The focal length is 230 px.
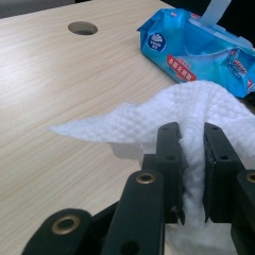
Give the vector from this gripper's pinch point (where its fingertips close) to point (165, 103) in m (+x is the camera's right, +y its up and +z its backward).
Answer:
(-0.007, 0.021, -0.017)

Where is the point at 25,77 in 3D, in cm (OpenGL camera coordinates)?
(-12.8, 6.4, -31.8)

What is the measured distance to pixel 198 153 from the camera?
0.271 feet

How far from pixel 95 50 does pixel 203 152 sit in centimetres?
33.0

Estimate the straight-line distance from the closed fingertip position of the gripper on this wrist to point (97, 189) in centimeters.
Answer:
13.6

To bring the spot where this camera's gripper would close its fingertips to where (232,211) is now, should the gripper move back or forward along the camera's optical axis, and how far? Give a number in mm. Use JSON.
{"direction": "back", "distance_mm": 41}

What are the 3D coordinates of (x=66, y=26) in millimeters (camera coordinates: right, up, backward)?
(-101, 170, -412)

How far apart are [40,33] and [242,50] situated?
1.010ft

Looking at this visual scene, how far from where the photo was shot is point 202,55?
0.295 m

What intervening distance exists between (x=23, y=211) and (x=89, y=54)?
242 mm

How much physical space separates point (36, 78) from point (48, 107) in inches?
2.19

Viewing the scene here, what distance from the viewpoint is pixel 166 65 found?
1.107 ft

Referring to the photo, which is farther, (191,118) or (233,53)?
(233,53)

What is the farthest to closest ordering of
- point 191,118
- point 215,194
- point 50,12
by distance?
point 50,12 → point 191,118 → point 215,194

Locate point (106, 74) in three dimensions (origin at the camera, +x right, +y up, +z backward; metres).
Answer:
(-0.028, 0.075, -0.338)

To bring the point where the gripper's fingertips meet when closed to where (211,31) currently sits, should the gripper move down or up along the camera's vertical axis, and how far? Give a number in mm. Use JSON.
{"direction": "up", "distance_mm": 136}

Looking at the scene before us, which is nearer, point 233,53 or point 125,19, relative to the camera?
point 233,53

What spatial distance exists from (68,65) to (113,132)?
255mm

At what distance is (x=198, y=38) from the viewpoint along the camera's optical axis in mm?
298

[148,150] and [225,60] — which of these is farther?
[225,60]

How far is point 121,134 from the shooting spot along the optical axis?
115 millimetres

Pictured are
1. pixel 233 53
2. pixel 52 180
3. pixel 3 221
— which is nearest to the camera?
pixel 3 221

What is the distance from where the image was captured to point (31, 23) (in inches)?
15.95

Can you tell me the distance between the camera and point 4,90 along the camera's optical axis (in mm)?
299

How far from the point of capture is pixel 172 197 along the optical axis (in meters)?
0.075

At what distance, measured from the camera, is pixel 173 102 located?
128mm

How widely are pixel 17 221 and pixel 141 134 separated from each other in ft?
0.490
